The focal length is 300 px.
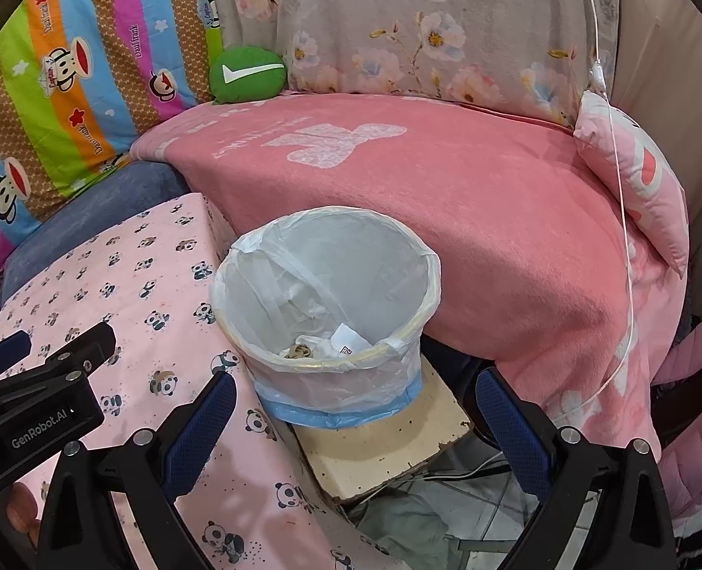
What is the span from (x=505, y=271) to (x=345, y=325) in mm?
277

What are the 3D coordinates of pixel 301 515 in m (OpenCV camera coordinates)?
(-0.036, 0.161, 0.161)

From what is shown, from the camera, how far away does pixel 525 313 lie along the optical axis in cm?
31.4

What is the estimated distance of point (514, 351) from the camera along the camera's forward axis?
360mm

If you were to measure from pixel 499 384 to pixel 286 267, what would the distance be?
1.149ft

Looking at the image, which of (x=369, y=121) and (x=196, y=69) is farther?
(x=196, y=69)

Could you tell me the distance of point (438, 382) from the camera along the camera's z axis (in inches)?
18.60

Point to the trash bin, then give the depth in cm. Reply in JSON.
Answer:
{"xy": [325, 316], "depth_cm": 50.5}

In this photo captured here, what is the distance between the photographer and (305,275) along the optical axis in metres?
0.435

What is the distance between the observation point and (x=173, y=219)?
1.481ft

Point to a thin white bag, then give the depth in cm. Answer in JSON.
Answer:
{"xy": [258, 277], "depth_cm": 37.1}

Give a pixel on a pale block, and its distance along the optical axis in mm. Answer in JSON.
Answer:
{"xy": [382, 442], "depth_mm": 409}

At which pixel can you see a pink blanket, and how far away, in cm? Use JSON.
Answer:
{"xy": [450, 200], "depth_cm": 36.3}

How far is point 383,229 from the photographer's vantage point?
38.0 cm

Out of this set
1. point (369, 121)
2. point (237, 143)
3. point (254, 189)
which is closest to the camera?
point (254, 189)

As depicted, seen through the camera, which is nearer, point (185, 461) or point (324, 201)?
point (185, 461)

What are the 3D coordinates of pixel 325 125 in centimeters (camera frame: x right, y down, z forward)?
(-5.9, -36.9, 61.7)

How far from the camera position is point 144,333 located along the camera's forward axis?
0.904ft

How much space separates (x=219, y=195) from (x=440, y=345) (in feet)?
1.830

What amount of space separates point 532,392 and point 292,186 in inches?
18.36

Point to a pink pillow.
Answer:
[637,176]

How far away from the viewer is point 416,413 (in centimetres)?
43.8

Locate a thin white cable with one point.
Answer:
(623, 209)
